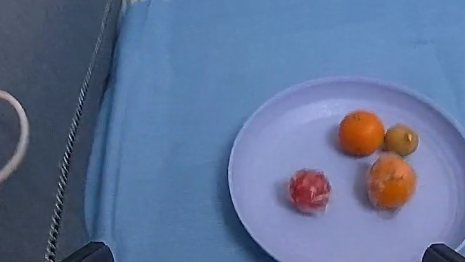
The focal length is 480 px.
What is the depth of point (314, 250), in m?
0.338
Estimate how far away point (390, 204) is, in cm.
34.6
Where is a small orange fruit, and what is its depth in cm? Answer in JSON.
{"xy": [360, 131], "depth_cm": 38.4}
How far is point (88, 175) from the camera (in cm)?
38.6
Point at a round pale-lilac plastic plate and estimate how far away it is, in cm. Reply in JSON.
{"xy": [347, 246], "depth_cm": 34.0}
